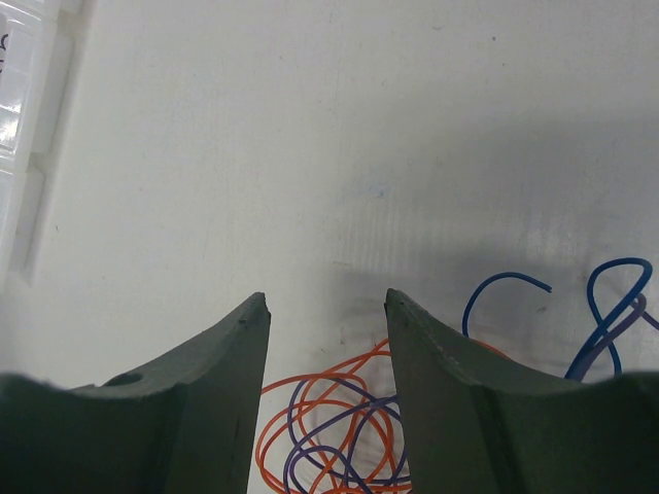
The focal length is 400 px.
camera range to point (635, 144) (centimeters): 12
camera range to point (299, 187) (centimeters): 20
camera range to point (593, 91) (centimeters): 13
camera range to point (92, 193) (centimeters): 31
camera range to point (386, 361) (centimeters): 17
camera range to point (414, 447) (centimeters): 10
